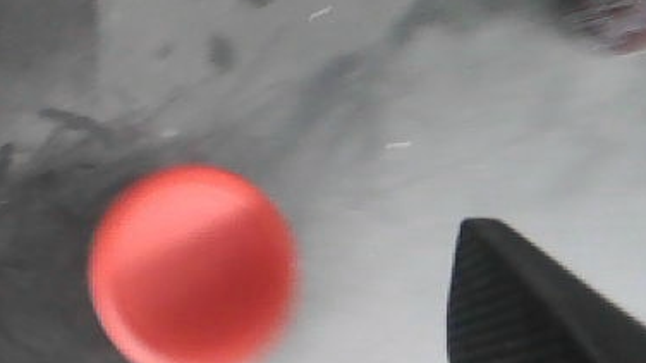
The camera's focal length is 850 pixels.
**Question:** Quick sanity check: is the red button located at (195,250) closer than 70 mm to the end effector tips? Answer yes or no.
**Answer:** yes

